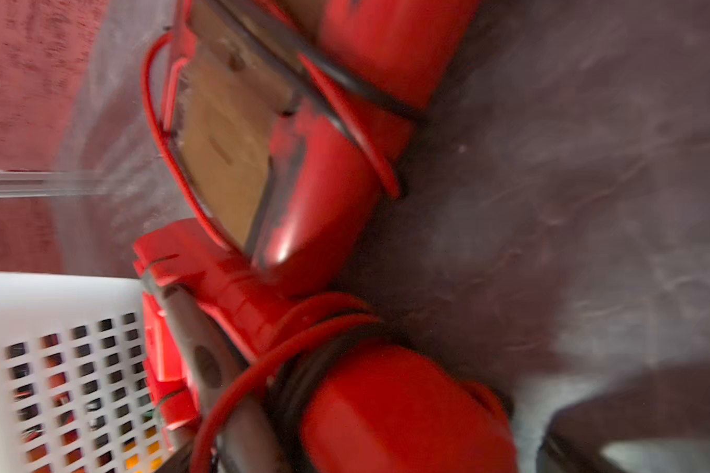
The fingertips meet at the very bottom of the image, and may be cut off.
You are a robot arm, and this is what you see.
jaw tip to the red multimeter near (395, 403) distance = 0.028 m.
